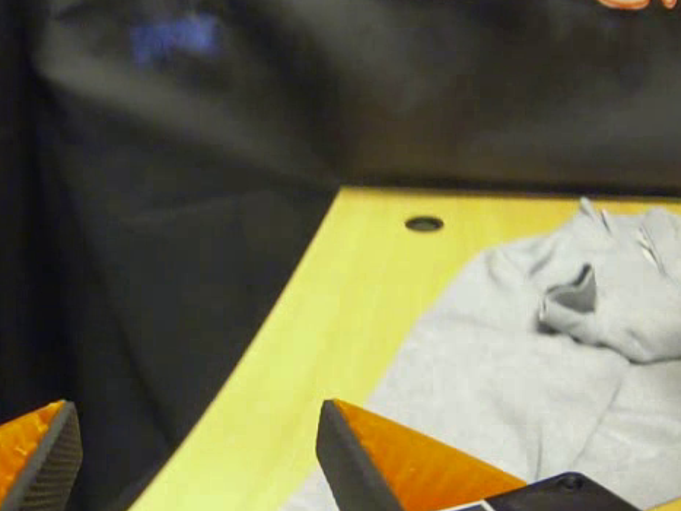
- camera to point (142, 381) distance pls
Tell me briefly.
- The range from the camera to point (142, 381) is 83.8 centimeters.
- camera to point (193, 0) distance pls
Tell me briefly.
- The range from the camera to point (193, 0) is 54.0 centimeters.
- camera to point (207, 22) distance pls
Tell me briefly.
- The range from the camera to point (207, 22) is 56.1 centimeters.
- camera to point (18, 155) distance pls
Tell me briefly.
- The range from the camera to point (18, 155) is 47.7 centimeters.
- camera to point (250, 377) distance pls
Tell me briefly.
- The range from the camera to point (250, 377) is 39.0 centimeters.
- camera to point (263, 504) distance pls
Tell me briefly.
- The range from the camera to point (263, 504) is 27.1 centimeters.
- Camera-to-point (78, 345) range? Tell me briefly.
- Relative to the camera, point (78, 345) sits at a depth of 66.4 centimeters.
